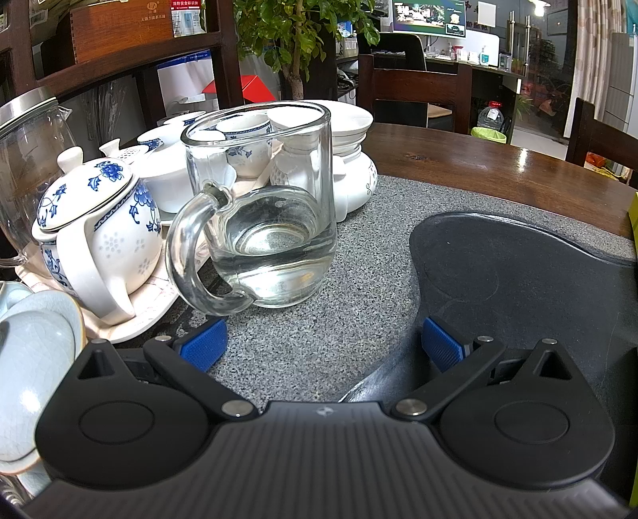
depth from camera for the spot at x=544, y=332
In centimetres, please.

It's 13.9 cm away.

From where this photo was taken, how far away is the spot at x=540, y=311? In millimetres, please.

Depth: 152 mm.

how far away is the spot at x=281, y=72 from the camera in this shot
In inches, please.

Maybe 42.3 in.

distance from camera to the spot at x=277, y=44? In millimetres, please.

About 922 mm.

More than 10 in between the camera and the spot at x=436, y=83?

yes

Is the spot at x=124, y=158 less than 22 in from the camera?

yes

